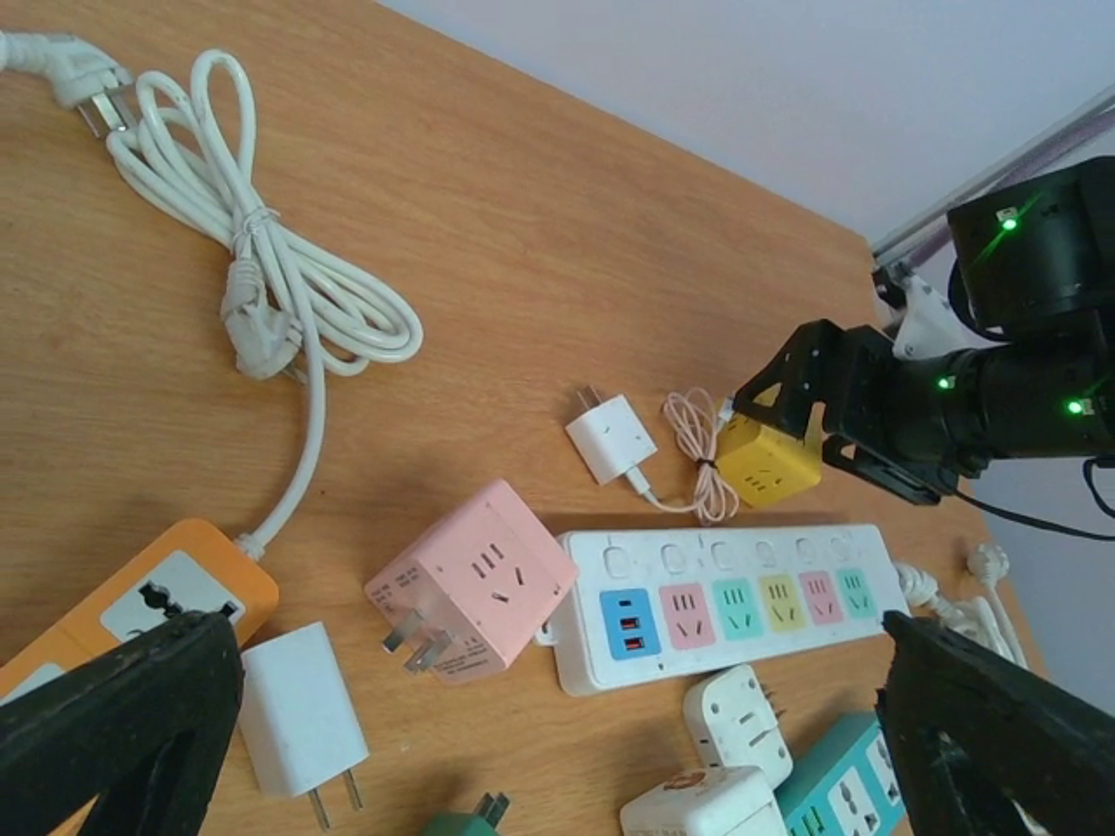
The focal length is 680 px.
Horizontal move in the image needed to bring the pink cube adapter to the white strip: right.
Pushing the white strip to the pink cube adapter moves it, in depth from the camera, closer
